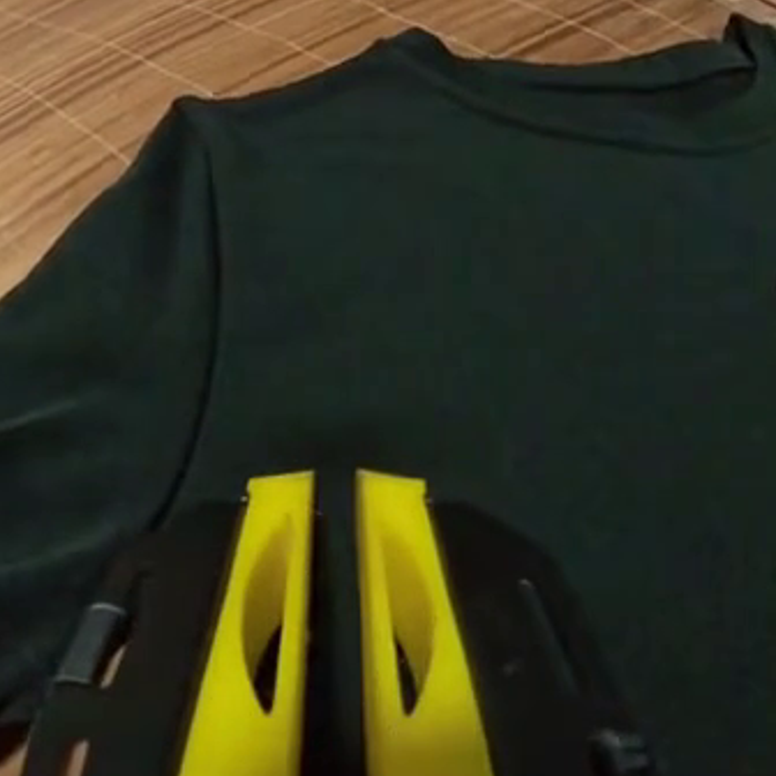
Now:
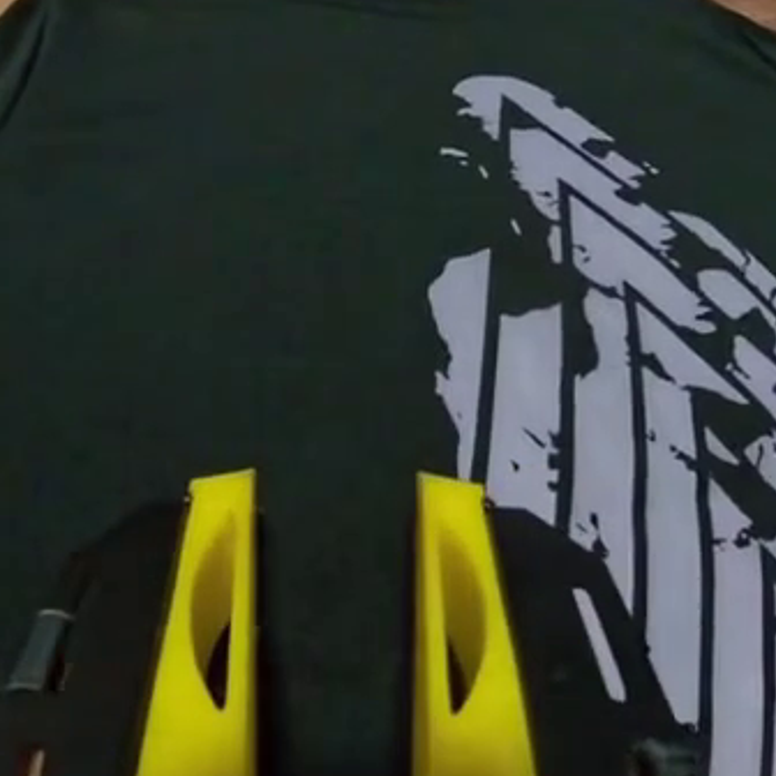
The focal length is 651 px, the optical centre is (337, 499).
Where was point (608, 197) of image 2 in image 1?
out of view
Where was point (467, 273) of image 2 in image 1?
out of view
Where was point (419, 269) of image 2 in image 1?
out of view
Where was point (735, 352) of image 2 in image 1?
out of view
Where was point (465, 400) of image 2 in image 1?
out of view
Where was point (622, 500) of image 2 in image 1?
out of view
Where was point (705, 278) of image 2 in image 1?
out of view
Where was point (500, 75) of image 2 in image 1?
out of view
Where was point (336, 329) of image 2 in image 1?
out of view
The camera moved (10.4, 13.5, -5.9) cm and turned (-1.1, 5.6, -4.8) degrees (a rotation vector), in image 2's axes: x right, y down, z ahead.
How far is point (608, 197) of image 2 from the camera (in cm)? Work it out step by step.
Match in image 1: out of view, so can't triangulate
Depth by eye ≈ 26.8 cm
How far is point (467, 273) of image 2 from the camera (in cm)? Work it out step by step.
Match in image 1: out of view, so can't triangulate
Depth by eye ≈ 24.1 cm
